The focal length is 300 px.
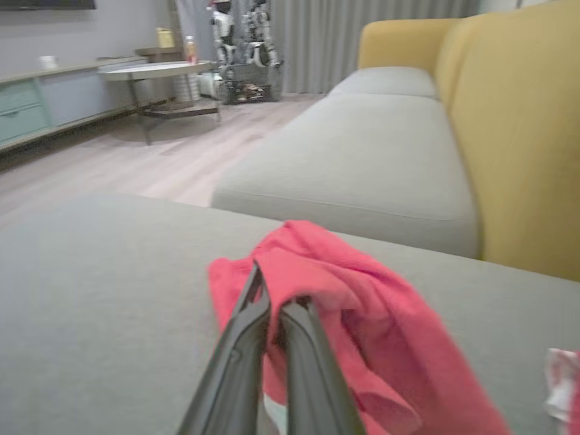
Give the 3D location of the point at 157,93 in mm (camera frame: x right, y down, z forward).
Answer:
(-1345, -1262, 3041)

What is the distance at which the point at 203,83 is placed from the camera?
3.429m

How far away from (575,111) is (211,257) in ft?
1.621

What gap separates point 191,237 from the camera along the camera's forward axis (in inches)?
16.43

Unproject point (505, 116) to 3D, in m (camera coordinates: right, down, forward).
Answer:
(0.417, -0.195, 0.610)

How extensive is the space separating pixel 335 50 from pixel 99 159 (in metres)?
2.692

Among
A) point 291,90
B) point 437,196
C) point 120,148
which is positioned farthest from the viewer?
point 291,90

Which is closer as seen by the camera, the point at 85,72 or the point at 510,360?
the point at 510,360

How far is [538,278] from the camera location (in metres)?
0.359

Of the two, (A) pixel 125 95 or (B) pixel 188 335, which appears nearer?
(B) pixel 188 335

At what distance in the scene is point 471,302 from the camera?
1.013 ft

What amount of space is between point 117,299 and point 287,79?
12.332ft

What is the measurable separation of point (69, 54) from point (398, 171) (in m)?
2.778

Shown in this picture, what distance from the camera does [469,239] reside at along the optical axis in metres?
0.555

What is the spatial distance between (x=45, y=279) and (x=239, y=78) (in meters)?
3.260

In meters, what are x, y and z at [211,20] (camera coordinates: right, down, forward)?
(-0.867, -2.159, 3.350)

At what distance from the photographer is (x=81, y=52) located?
234.9 cm

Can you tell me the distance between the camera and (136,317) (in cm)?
28.5

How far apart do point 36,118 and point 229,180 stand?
1.951 m

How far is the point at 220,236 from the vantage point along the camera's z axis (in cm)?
42.1

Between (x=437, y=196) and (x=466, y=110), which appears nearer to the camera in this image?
(x=437, y=196)

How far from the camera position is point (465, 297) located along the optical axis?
0.316m

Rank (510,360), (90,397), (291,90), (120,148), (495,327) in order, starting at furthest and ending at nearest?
(291,90), (120,148), (495,327), (510,360), (90,397)
